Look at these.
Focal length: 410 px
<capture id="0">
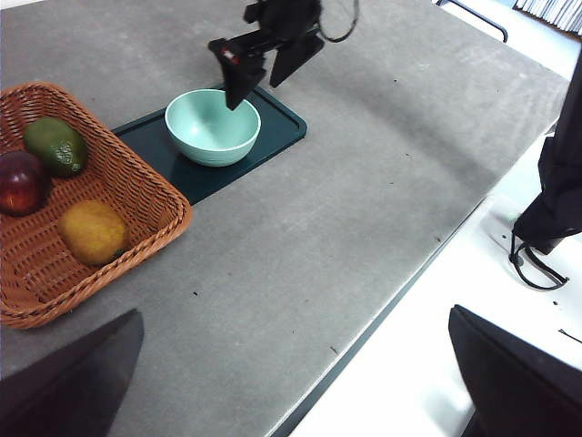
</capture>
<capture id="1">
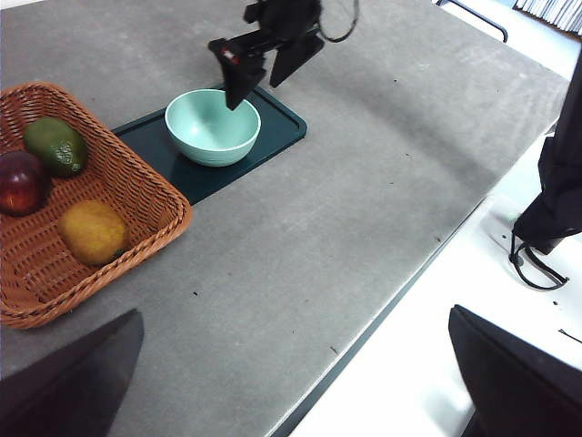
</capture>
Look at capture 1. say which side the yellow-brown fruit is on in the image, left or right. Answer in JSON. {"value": "left"}
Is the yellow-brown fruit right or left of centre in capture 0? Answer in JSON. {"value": "left"}
